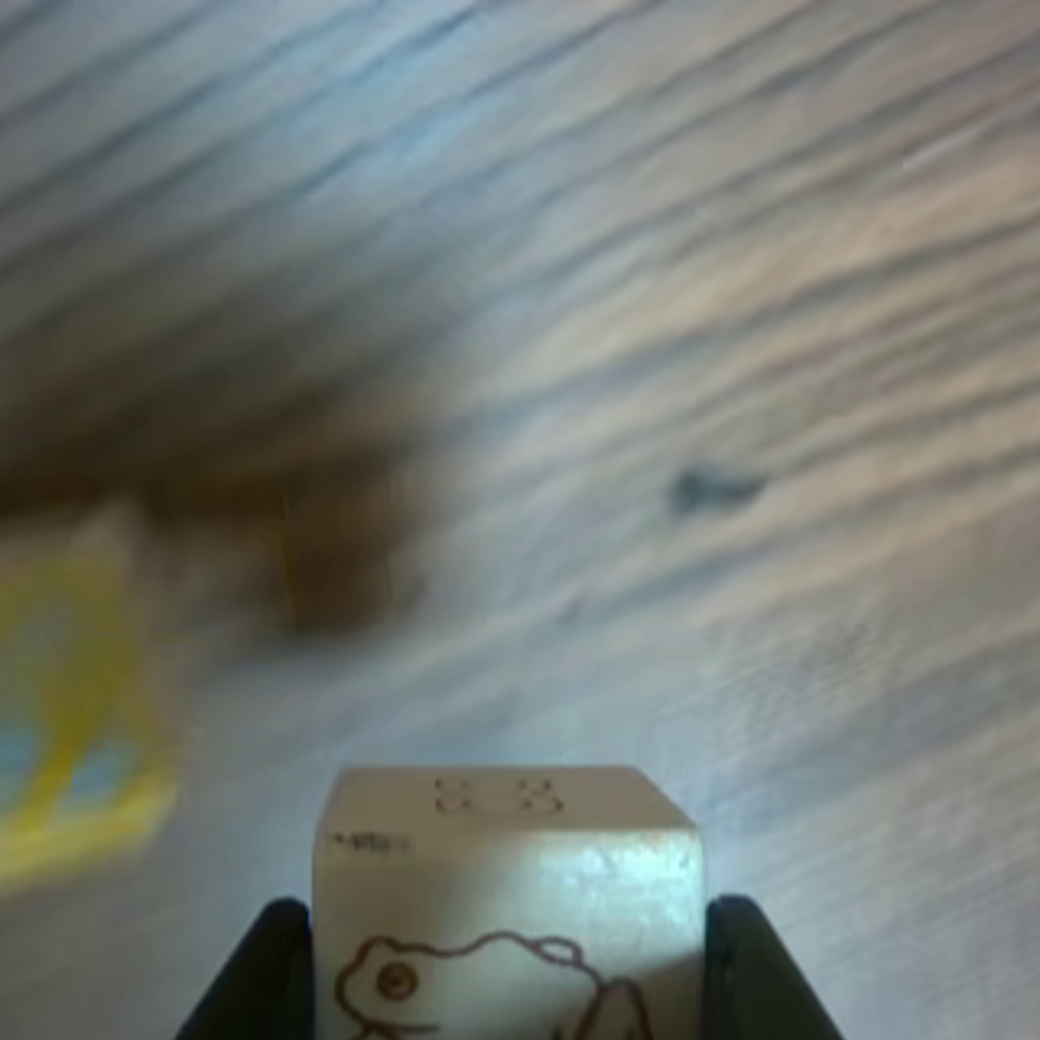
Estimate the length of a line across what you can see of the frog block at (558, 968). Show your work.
Real size ≈ 2.9 cm
Edges: (316, 968), (700, 968)
Size in the image = 700 − 316 = 384 px
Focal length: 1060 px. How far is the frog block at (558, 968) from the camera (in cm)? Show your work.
Depth = focal length × real size ÷ size in the image = 1060 × 2.9 ÷ 384 = 8.0 cm
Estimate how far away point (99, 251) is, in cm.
12.1
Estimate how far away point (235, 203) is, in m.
0.123
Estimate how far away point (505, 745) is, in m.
0.147
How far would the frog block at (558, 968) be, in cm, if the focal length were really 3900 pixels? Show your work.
Depth = focal length × real size ÷ size in the image = 3900 × 2.9 ÷ 384 = 29.5 cm
